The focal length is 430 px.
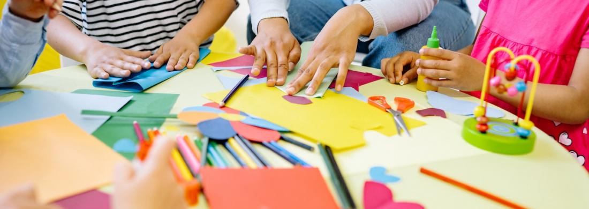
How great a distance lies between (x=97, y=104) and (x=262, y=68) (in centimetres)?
32

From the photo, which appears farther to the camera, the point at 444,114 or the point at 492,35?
the point at 492,35

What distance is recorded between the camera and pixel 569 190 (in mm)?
458

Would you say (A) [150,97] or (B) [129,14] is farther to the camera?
(B) [129,14]

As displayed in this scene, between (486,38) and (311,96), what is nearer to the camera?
(311,96)

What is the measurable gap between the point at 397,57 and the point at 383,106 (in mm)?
205

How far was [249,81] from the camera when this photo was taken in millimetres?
783

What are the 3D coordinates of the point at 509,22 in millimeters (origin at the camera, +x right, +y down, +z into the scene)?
(446, -171, 891)

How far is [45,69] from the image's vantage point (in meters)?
1.62

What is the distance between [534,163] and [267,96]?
39 cm

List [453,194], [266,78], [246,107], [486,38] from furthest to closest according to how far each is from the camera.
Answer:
[486,38] → [266,78] → [246,107] → [453,194]

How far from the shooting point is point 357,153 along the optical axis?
521 millimetres

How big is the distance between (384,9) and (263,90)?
1.25ft

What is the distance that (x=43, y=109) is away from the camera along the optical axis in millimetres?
631

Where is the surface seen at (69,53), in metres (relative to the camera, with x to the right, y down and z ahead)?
(-0.47, -0.11, 0.89)

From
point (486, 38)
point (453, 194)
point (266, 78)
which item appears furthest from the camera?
point (486, 38)

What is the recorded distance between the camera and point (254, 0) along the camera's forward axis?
3.58 ft

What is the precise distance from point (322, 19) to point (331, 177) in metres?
0.90

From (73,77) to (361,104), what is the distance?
52cm

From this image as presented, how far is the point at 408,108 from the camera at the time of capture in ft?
2.19

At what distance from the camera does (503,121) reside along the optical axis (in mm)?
581

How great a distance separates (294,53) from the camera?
0.89m

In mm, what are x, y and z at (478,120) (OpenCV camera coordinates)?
(236, 21, 550)
